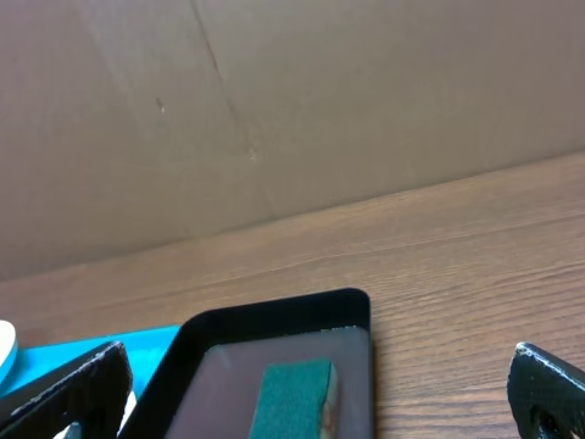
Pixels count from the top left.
How far is it from the point at (308, 181) over to the point at (56, 262), in mm? Digits only.

524

Estimate the camera's range to the point at (56, 262). Answer in mm. Digits only.

784

How much is the distance from the point at (244, 240) to the point at (423, 23), in mm? Digits only.

396

closer one? the point at (423, 23) / the point at (308, 181)

point at (423, 23)

So how far is the point at (356, 355) from the point at (179, 279), in mm? Digits only.

323

Tell me how much more distant the point at (77, 188) is than the point at (179, 279). Answer in mm. Digits only.

115

Please report the distance between the lens and the point at (244, 240). Answer in mm. Digits only.

623

The point at (356, 355): more than 800 mm from the lens or not? (Y/N)

N

